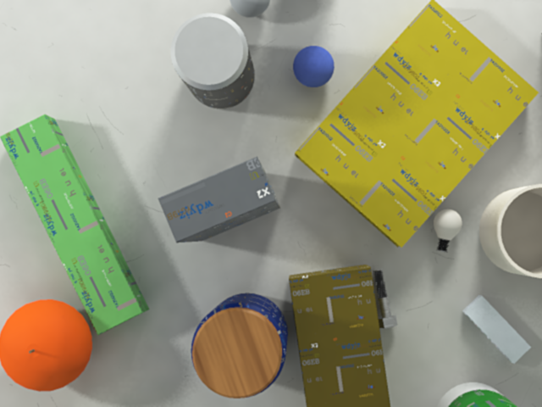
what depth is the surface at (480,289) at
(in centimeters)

In camera coordinates, the surface at (480,289) has a depth of 86.6 cm.

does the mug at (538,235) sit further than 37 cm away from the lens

Yep

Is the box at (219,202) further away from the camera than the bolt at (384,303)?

Nope

